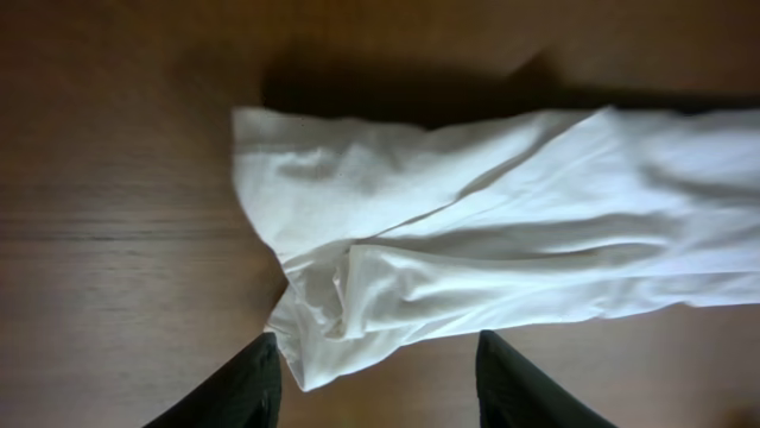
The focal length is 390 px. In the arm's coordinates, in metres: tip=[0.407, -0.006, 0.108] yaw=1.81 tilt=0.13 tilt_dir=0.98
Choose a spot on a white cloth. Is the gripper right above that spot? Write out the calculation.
White cloth: at (550, 215)
Where the gripper would land: (362, 175)
Offset right in the picture ≈ 0.104 m
Offset up in the picture ≈ -0.030 m
Picture right, in the arm's axes = (cos(yaw), sin(yaw)) = (cos(1.81), sin(1.81)) = (-0.237, 0.972)
Picture up, in the arm's axes = (-sin(yaw), cos(yaw)) = (-0.972, -0.237)
Move = offset right × picture right + offset up × picture up = 0.104 × (-0.237, 0.972) + (-0.030) × (-0.972, -0.237) = (0.005, 0.108) m
Target = tip + move = (0.407, -0.006) + (0.005, 0.108) = (0.412, 0.102) m
Distance to move = √(0.005² + 0.108²) = 0.108 m
Lined up (within 0.02 m)? 0.108 ≥ 0.02, so no
